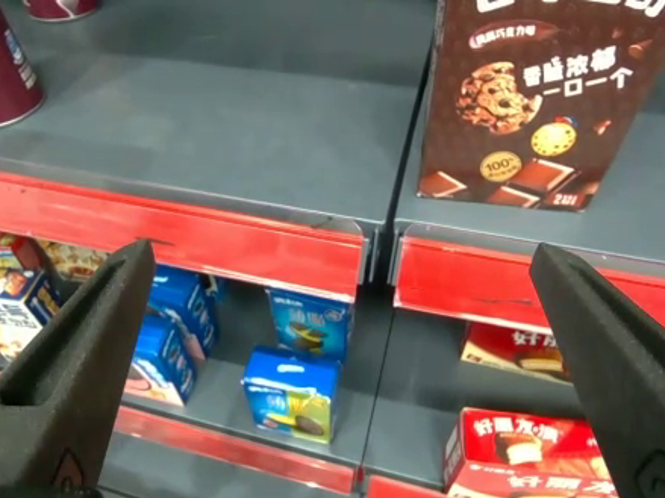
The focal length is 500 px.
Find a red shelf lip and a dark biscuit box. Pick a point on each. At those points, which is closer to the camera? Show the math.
Red shelf lip: pixel (302, 258), depth ~ 29.0 cm
Dark biscuit box: pixel (547, 65), depth ~ 21.5 cm
Comparison: 21.5 < 29.0
Closer to the camera: dark biscuit box
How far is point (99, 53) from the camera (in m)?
0.407
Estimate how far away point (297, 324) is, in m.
0.630
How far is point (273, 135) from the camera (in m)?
0.331
